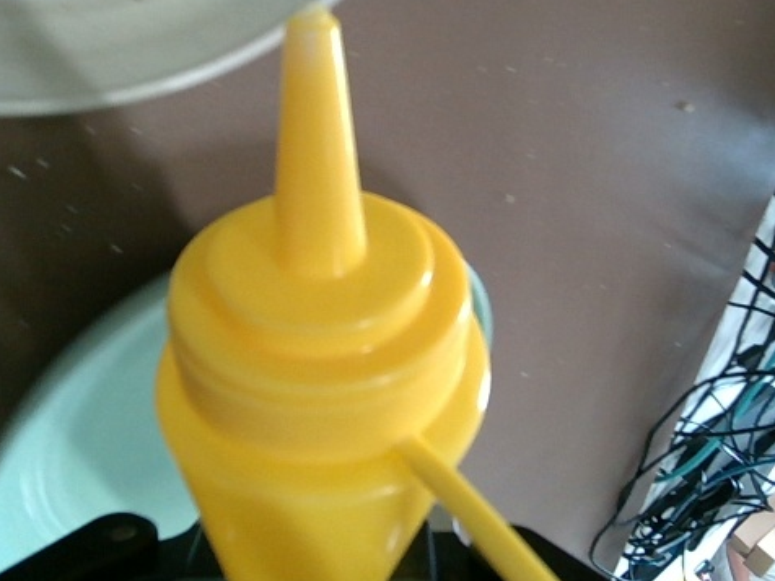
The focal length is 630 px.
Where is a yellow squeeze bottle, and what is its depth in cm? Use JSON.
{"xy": [324, 376], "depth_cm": 10.4}
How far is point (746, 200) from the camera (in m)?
0.456
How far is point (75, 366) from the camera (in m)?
0.160
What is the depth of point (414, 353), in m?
0.110
